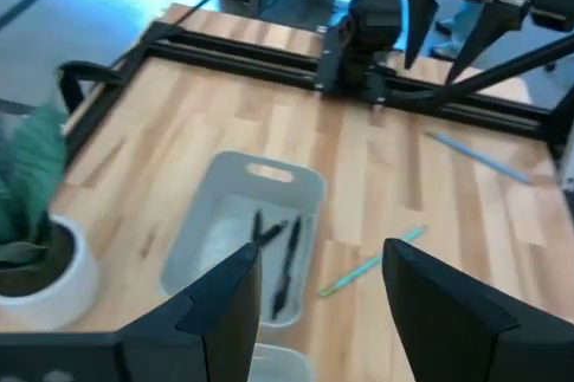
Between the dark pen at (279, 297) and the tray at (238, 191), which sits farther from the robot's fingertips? The tray
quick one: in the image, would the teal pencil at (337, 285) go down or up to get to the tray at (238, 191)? Up
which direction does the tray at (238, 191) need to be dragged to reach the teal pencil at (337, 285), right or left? Right
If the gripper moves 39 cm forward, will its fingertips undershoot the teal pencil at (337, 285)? Nope
